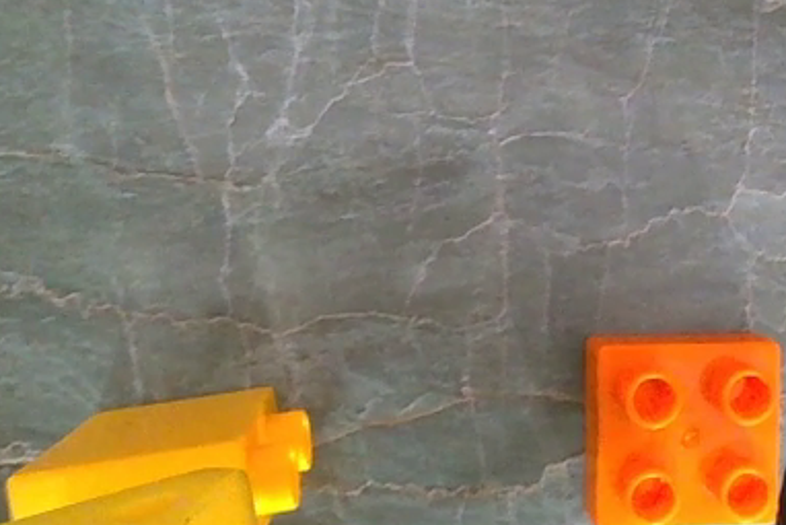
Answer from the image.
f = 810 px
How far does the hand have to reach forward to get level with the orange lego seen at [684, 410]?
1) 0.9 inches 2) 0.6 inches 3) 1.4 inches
3
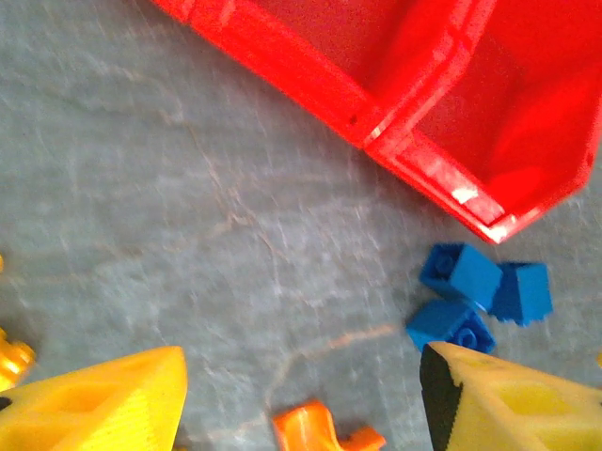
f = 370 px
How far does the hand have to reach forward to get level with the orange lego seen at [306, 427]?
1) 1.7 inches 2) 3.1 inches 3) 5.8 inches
2
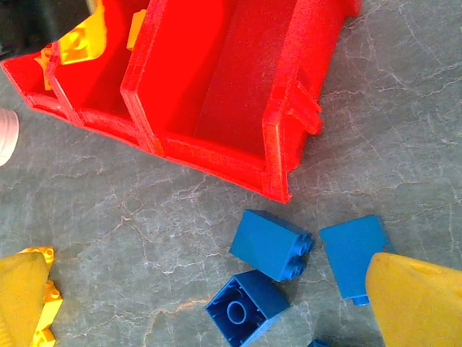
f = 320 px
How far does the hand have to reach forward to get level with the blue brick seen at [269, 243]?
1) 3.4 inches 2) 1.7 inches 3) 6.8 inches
1
